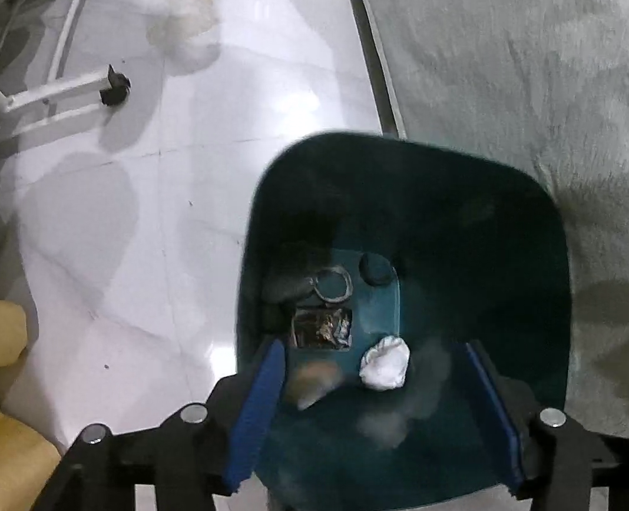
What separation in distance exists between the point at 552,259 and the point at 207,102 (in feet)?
1.594

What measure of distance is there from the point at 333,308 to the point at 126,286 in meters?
0.277

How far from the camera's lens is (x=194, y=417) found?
7.8 cm

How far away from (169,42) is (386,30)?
0.352 metres

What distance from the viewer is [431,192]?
0.277m

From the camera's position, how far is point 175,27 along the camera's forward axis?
0.497 m

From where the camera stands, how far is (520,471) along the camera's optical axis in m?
0.058

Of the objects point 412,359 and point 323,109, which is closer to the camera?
point 412,359

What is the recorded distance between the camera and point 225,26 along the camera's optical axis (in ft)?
1.683

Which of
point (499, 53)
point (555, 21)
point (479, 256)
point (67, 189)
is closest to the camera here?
point (555, 21)

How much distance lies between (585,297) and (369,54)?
1.708 feet

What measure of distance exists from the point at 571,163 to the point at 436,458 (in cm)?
24.4

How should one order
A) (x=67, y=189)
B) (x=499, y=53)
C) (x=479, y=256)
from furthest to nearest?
(x=67, y=189) → (x=479, y=256) → (x=499, y=53)

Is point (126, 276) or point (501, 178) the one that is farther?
point (126, 276)

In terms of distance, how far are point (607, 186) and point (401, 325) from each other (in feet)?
1.120

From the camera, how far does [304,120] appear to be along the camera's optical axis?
1.677 ft

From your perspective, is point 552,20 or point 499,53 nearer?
point 552,20

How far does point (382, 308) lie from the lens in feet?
1.581

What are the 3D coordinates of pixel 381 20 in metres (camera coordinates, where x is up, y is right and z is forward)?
(0.329, 0.082, 0.424)

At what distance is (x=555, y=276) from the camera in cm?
22.9

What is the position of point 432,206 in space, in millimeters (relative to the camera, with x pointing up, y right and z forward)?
(44, 103, 305)

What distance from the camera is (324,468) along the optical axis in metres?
0.222

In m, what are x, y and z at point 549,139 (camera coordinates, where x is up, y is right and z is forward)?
(0.085, 0.167, 0.211)
